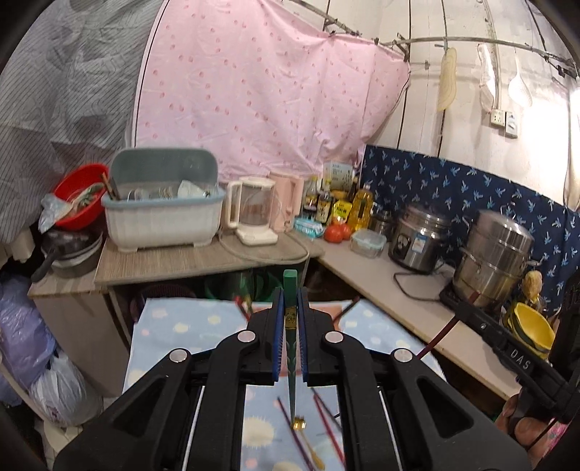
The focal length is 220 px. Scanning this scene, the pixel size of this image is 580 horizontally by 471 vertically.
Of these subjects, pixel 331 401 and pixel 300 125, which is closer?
pixel 331 401

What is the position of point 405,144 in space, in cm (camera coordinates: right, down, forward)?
(70.7, -56.0, 115.7)

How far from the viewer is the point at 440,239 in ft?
2.54

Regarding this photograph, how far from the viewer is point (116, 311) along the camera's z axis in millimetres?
522

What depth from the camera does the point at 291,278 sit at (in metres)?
0.11

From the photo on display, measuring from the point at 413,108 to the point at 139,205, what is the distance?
4.827ft

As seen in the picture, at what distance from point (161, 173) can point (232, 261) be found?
0.43 metres

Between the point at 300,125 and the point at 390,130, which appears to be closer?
the point at 300,125

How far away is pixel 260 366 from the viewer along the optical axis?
6.7cm

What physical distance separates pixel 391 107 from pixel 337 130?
1.401ft

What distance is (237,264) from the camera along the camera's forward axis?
0.66 metres

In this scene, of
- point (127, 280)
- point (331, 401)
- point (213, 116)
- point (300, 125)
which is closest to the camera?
point (331, 401)

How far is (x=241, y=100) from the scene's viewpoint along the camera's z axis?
2.587 ft

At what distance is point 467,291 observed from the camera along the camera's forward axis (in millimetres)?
573

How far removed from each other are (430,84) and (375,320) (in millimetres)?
1336

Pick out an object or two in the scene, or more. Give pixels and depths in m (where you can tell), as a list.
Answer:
- green chopstick (290, 286): 0.112 m
- back counter (203, 257): 0.654 m
- kettle (251, 208): 0.812 m
- table (174, 326): 0.446 m
- spoon (299, 424)
- dish rack (163, 214): 0.568 m

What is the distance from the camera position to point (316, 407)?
326 mm

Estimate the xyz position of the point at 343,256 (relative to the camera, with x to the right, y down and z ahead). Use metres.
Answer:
(0.216, 0.086, 0.900)
